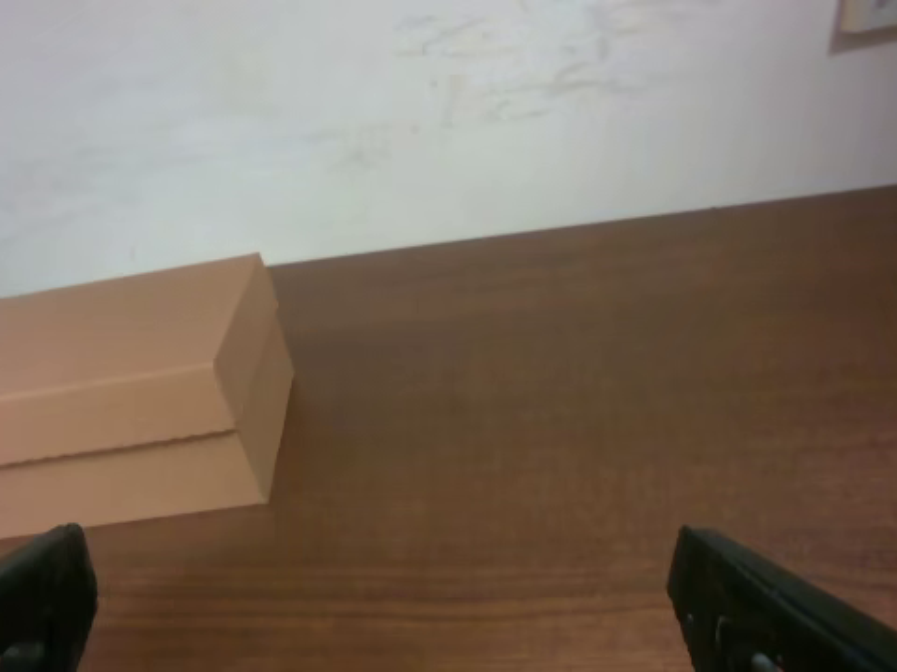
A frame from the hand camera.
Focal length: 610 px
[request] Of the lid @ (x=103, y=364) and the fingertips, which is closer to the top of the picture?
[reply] the lid @ (x=103, y=364)
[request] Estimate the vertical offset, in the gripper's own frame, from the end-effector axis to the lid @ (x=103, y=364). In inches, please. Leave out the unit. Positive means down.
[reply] 3
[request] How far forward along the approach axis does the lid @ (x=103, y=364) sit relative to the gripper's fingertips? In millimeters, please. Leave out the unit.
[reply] 201
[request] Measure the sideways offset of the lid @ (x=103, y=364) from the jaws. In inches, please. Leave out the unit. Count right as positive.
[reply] -6
